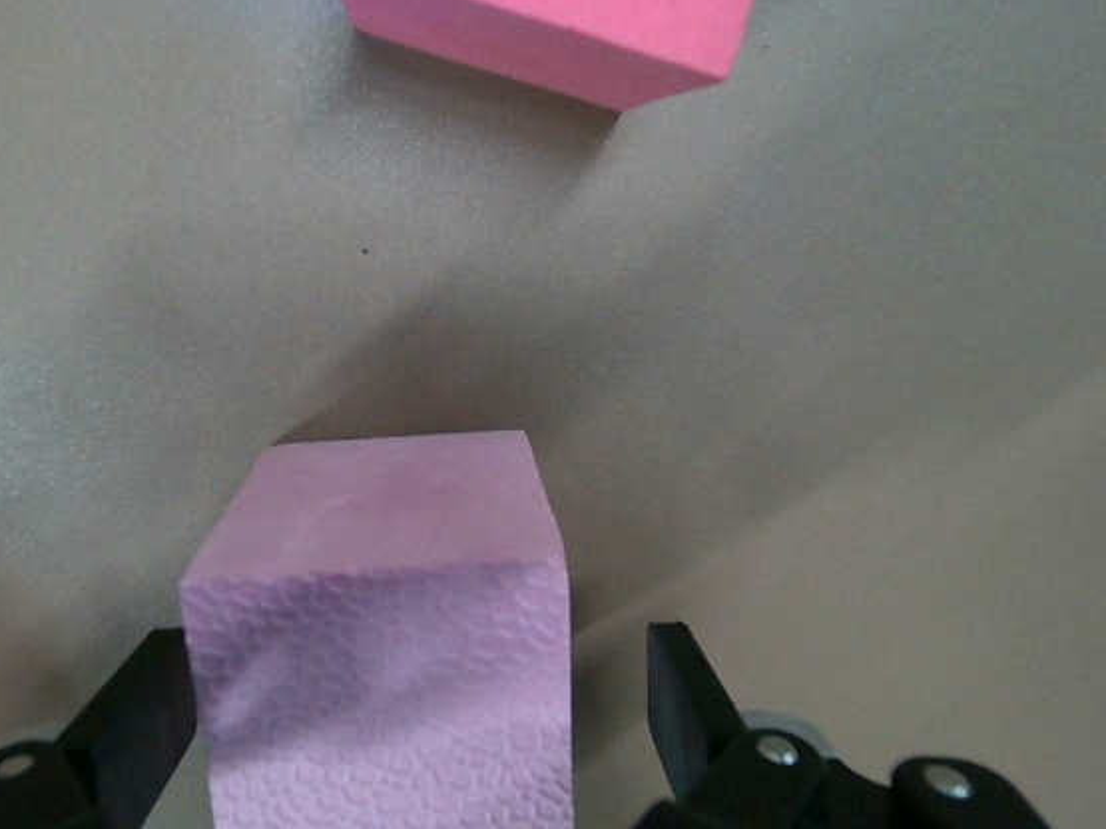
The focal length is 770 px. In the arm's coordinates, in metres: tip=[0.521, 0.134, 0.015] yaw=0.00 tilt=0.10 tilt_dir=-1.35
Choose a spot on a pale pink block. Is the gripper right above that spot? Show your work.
Pale pink block: pixel (379, 660)
Where the gripper would land: (422, 634)
Error right in the image ≈ -0.004 m
Error up in the image ≈ 0.022 m (as if seen from straight overhead; perspective puts the point's pixel below the landing spot)
Image right, in the arm's axes = (cos(yaw), sin(yaw)) = (cos(0.00), sin(0.00)) = (1.000, 0.000)
Image up, in the arm's axes = (-sin(yaw), cos(yaw)) = (0.000, 1.000)
Move = error right * image right + error up * image up = -0.004 * (1.000, 0.000) + 0.022 * (0.000, 1.000) = (-0.004, 0.022) m
Target = tip + move = (0.521, 0.134) + (-0.004, 0.022) = (0.517, 0.156) m
Distance to move = sqrt((-0.004)^2 + 0.022^2) = 0.022 m
Lined up (within 0.02 m)? 0.022 >= 0.02, so no
